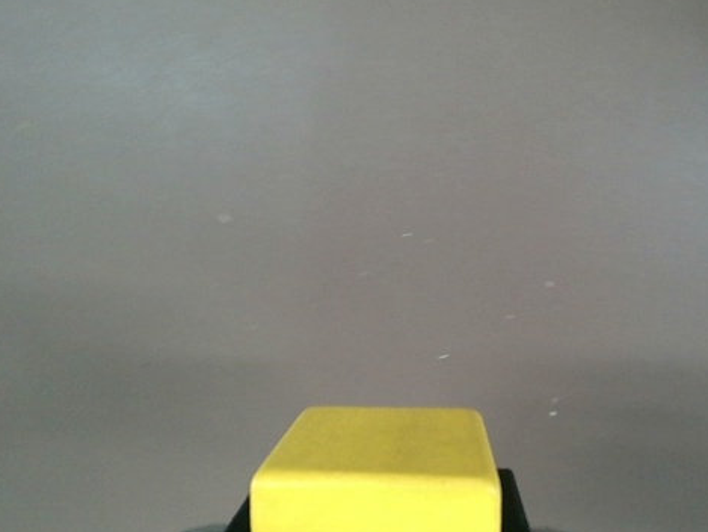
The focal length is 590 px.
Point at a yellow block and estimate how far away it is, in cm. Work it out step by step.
Position in the image: (375, 501)
Edges: (251, 527), (498, 527)
Apparent size = 498 - 251 = 247 px
True size ≈ 5.0 cm
Depth = focal length × true size / apparent size = 590 × 5.0 / 247 = 11.9 cm
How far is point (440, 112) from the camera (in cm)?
34.1
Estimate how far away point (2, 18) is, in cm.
33.9
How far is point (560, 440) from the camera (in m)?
0.365
